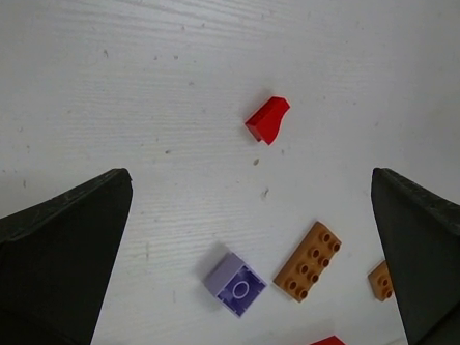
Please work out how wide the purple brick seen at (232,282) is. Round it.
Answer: That'd be about 4 cm.
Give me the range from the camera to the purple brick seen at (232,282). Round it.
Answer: It's about 29 cm away.
